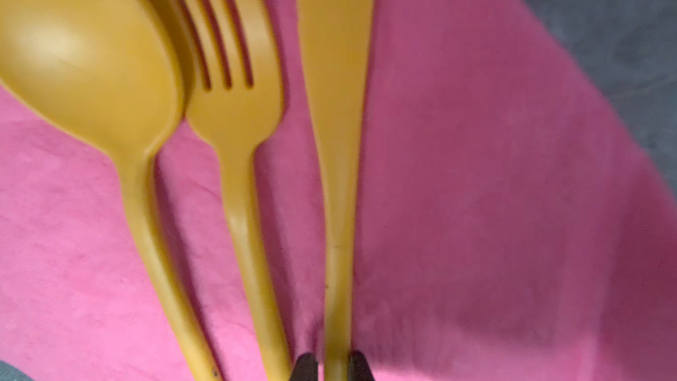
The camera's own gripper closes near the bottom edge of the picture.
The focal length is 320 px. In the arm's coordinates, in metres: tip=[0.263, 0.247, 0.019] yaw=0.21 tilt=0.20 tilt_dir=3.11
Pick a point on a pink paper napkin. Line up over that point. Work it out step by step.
Pink paper napkin: at (557, 343)
Where the gripper would land: (329, 375)
Gap right in the picture ≈ 0.058 m
Gap up in the picture ≈ 0.018 m
Picture right, in the arm's axes = (cos(yaw), sin(yaw)) = (cos(0.21), sin(0.21)) = (0.978, 0.208)
Picture up, in the arm's axes = (-sin(yaw), cos(yaw)) = (-0.208, 0.978)
Move = gap right · picture right + gap up · picture up = 0.058 · (0.978, 0.208) + 0.018 · (-0.208, 0.978) = (0.053, 0.030) m
Target = tip + move = (0.263, 0.247) + (0.053, 0.030) = (0.316, 0.277) m
Length of the move = √(0.053² + 0.030²) = 0.061 m
Lined up before moving (within 0.02 m)? 0.061 ≥ 0.02, so no
